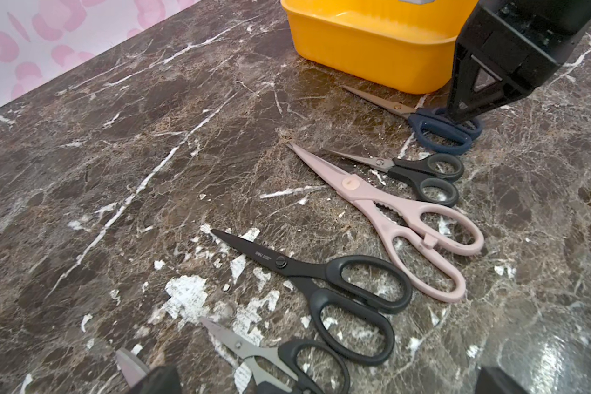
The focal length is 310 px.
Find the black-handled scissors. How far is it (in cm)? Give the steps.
Position in the image: (421, 174)
Edges: (341, 156), (453, 181)
Size in the image = sqrt((453 - 341)^2 + (181 - 156)^2) = 115 px
Real size ≈ 10.9 cm
Distance from the camera = focal length * real size / size in the image = 310 * 10.9 / 115 = 29.4 cm
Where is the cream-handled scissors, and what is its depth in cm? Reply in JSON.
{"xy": [349, 186], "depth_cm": 28.7}
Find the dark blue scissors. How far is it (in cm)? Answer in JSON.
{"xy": [427, 119], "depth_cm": 33.2}
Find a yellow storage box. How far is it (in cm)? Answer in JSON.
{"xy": [380, 38], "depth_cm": 33.4}
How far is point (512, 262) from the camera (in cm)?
24.0
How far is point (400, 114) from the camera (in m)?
0.349
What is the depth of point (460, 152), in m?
0.306
